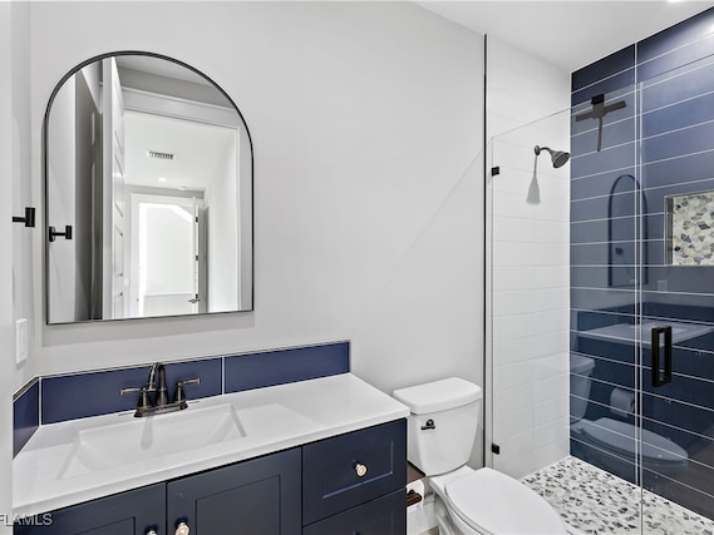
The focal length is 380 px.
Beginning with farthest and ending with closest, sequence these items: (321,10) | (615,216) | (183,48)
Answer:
(615,216) → (321,10) → (183,48)

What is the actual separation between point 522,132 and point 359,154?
1.07 meters

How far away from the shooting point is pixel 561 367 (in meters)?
2.21

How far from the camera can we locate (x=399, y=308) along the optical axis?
1.88m

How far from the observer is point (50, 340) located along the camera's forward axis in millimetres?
1223

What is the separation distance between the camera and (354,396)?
1435mm

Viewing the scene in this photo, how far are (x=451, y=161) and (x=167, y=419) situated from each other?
5.71 ft

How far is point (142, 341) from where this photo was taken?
1348mm

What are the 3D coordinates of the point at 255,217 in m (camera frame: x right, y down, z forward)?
(-0.40, -0.20, 1.53)

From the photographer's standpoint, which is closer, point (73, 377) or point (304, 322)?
point (73, 377)

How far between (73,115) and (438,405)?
175 centimetres

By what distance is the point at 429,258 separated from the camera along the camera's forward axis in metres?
1.97

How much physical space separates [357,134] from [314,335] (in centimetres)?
92

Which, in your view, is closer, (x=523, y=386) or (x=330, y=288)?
(x=330, y=288)

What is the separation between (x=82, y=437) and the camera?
3.72 feet

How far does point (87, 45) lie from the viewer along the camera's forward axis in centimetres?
127

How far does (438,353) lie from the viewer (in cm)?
201

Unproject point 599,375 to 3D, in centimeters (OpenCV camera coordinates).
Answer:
(133, 59, 207)

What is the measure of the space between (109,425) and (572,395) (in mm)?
2259

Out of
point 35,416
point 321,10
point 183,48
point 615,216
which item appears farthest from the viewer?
point 615,216

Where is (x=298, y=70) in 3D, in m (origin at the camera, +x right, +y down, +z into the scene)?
(-0.24, -0.82, 1.61)

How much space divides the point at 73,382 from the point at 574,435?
8.03 ft

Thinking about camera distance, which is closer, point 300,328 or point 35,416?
point 35,416
